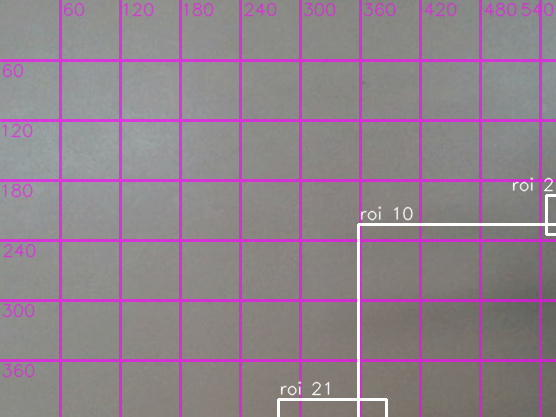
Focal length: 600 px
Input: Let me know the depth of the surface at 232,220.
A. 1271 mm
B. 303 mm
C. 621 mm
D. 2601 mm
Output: C
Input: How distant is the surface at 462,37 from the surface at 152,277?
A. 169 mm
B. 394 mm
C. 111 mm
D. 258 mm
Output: B
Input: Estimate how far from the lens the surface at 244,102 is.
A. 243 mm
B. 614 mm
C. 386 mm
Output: B
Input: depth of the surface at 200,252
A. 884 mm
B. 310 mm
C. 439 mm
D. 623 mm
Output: D
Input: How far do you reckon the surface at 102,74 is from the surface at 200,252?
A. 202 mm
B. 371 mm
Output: A
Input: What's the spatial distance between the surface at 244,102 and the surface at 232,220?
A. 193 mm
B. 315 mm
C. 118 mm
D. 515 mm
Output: C
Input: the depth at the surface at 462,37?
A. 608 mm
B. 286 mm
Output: A
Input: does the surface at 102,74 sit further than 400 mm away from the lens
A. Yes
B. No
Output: A
